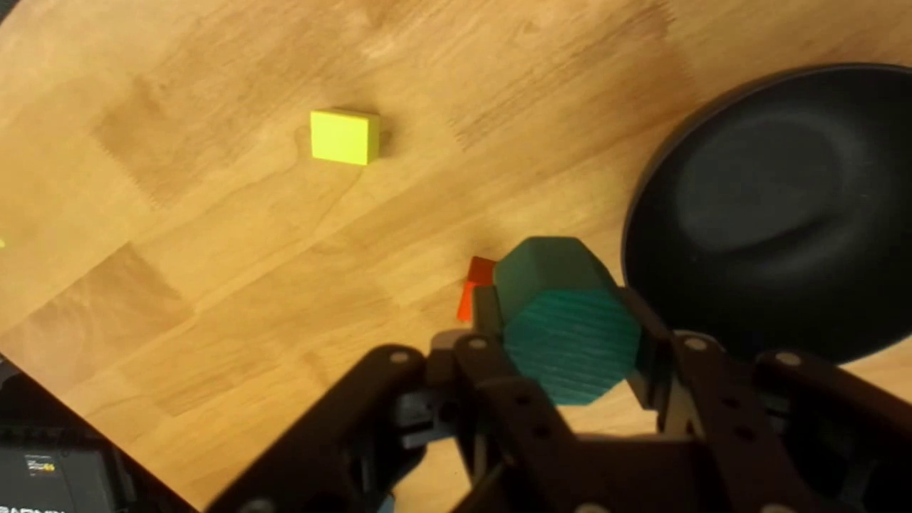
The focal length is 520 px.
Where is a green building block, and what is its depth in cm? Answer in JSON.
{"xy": [571, 328], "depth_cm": 14.2}
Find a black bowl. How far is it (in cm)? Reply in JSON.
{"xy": [767, 234], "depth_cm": 32.5}
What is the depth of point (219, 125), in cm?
34.6
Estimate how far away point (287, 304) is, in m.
0.416
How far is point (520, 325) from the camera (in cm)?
14.2
